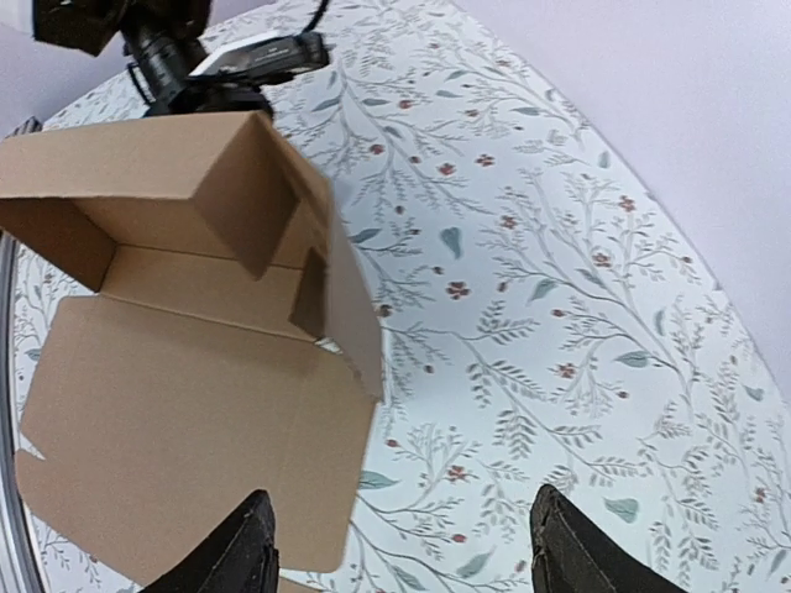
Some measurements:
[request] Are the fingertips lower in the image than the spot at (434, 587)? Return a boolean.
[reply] False.
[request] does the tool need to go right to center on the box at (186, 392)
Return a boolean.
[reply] false
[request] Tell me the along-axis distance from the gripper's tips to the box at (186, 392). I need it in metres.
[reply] 0.191 metres from the fingertips.
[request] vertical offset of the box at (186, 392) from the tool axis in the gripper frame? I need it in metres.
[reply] Move the gripper 0.119 metres down.
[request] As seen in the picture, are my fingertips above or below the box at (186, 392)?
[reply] The fingertips appear below the box at (186, 392) in the picture.
